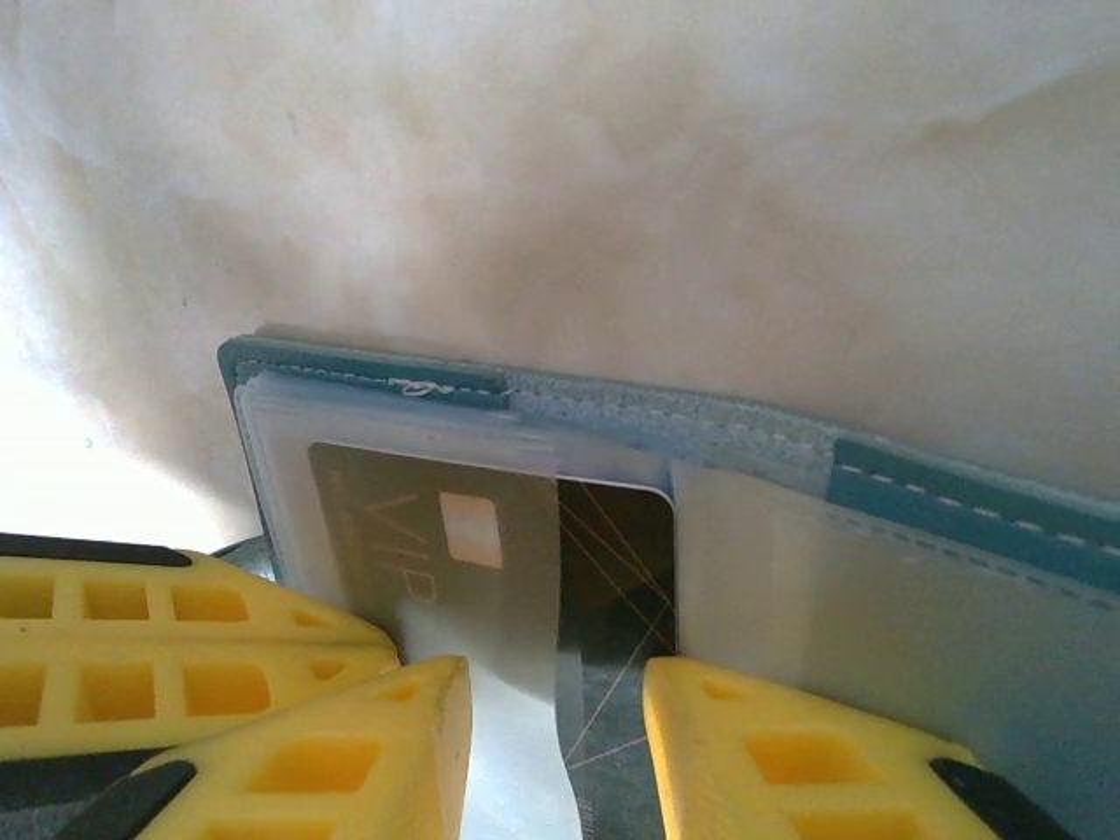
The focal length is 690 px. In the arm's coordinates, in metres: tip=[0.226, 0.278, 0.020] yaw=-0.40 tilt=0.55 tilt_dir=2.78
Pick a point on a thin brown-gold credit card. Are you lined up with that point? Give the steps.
Thin brown-gold credit card: pixel (438, 525)
Where the gripper would land: (578, 669)
Gap right in the picture ~ -0.022 m
Gap up in the picture ~ 0.017 m
Picture right, in the arm's axes = (cos(yaw), sin(yaw)) = (cos(-0.40), sin(-0.40)) = (0.921, -0.389)
Picture up, in the arm's axes = (-sin(yaw), cos(yaw)) = (0.389, 0.921)
Move = gap right * picture right + gap up * picture up = -0.022 * (0.921, -0.389) + 0.017 * (0.389, 0.921) = (-0.014, 0.024) m
New position = tip + move = (0.226, 0.278) + (-0.014, 0.024) = (0.212, 0.302) m
Length of the move = sqrt((-0.014)**2 + 0.024**2) = 0.028 m
Lined up (within 0.02 m)? 0.028 >= 0.02, so no
